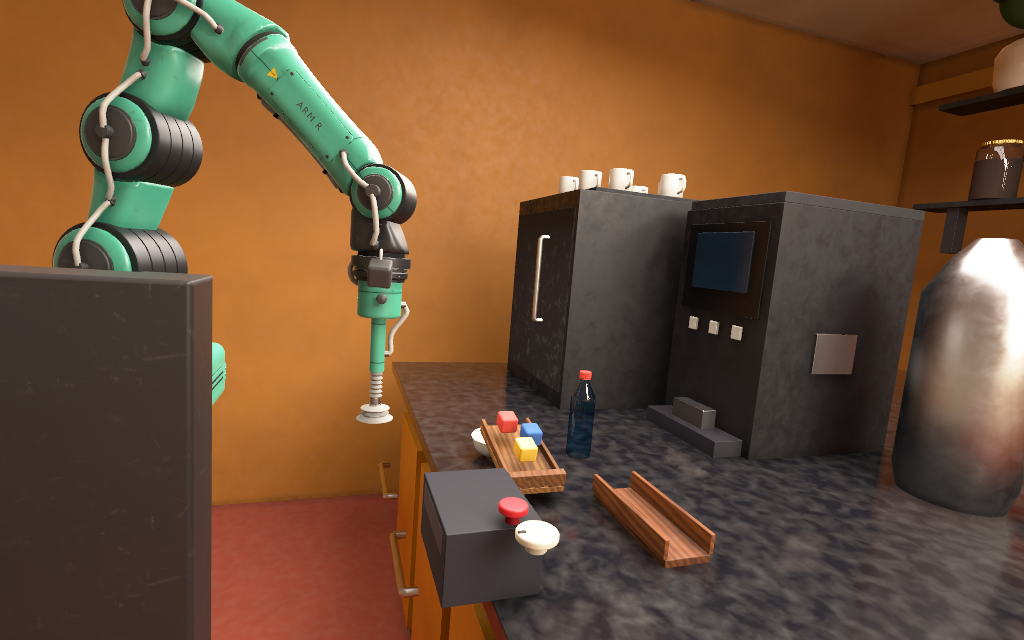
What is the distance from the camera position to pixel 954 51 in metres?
3.658

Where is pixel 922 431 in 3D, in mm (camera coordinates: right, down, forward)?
(1042, 283, 1302)

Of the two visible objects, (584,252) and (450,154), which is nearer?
(584,252)

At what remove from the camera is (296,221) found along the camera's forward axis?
272.4 centimetres

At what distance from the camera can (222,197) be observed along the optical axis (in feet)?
8.535

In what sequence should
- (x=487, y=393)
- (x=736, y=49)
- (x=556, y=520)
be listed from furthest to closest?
(x=736, y=49) > (x=487, y=393) > (x=556, y=520)

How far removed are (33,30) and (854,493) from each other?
360.4cm

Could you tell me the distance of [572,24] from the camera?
3.035 m

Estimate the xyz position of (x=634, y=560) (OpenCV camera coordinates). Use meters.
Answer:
(0.225, 0.443, 0.944)

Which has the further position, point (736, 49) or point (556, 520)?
point (736, 49)

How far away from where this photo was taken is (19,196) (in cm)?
234.9

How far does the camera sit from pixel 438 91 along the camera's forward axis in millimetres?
2854

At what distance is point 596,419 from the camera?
1.770 meters

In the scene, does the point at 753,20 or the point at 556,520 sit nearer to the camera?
the point at 556,520

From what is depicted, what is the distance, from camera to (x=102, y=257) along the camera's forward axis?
586mm

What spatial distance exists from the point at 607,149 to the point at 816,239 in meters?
1.972

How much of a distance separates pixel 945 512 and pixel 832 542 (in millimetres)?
433

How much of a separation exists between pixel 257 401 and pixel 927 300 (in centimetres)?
290.3

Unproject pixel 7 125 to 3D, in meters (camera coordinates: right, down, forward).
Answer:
(-2.263, -0.872, 2.300)

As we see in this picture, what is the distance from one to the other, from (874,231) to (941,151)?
320.8 cm

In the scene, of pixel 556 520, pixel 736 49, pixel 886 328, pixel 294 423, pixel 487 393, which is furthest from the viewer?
pixel 736 49

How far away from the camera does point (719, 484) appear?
1.310 metres

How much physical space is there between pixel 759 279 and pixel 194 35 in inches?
55.17
